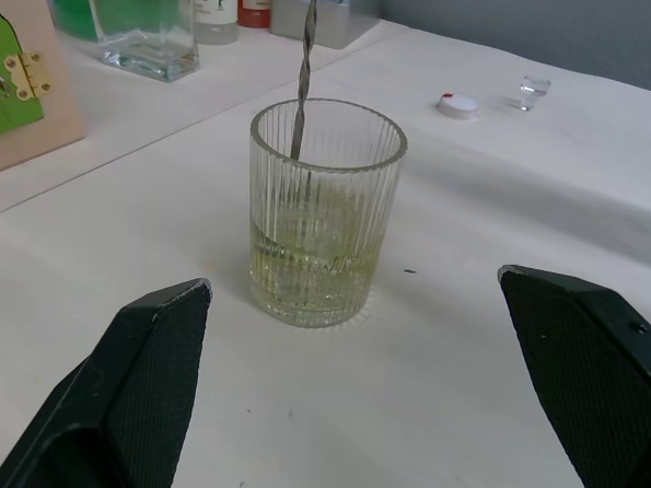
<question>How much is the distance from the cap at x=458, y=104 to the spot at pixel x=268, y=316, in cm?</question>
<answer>About 31.8 centimetres</answer>
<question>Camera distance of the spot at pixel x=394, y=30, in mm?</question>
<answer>About 654 millimetres</answer>
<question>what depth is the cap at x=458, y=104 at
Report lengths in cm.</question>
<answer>About 43.3 centimetres</answer>
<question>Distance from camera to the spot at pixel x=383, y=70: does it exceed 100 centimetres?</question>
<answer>No</answer>
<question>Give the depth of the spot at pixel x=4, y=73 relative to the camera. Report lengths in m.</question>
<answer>About 0.258 metres</answer>
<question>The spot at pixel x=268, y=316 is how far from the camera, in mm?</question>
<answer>About 225 millimetres</answer>
